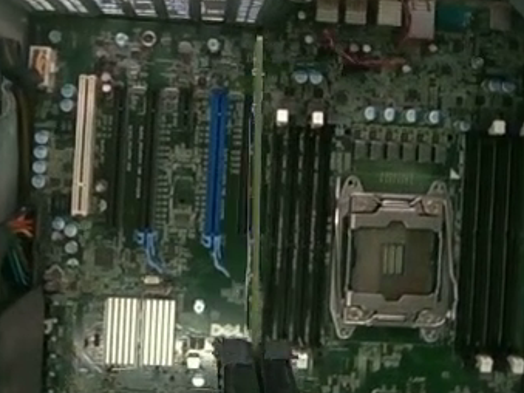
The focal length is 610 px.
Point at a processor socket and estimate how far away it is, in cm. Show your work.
Position in the image: (394, 252)
Edge pixels: (392, 194), (392, 325)
Span in pixels = 325 - 194 = 131 px
Actual span ~ 8.3 cm
Depth = focal length * actual span / span in pixels = 610 * 8.3 / 131 = 38.6 cm
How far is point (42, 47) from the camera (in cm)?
36.5
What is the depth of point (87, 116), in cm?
37.2
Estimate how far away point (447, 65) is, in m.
0.40
